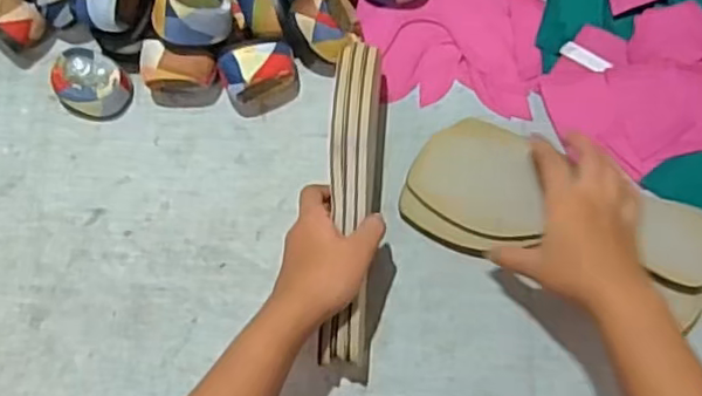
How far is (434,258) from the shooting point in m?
0.582

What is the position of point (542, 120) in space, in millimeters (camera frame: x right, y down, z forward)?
(163, -66, 616)

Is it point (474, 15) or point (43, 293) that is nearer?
point (43, 293)

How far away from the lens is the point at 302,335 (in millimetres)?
469

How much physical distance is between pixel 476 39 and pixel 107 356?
40.5 cm

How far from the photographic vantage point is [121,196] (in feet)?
1.976

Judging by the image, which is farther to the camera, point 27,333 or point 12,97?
point 12,97

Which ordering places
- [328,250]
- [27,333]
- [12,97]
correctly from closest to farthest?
[328,250] → [27,333] → [12,97]

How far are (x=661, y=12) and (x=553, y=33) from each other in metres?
0.090

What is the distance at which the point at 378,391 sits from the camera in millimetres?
556

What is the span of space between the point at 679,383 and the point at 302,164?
33.2 centimetres

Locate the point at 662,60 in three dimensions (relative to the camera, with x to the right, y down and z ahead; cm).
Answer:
(26.0, -11.5, 60.4)

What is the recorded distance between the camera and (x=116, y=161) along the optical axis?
24.01 inches

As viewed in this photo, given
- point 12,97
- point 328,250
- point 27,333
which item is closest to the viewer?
point 328,250

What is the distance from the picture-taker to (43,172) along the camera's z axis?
60.8 cm

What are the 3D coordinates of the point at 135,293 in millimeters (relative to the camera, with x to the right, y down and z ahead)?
(-173, 76, 581)

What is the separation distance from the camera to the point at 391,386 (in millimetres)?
557

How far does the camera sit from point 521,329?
1.858ft

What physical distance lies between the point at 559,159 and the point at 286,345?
24.0 centimetres

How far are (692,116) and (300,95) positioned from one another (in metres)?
0.330

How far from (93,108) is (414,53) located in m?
0.281

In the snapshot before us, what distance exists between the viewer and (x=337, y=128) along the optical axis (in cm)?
52.5
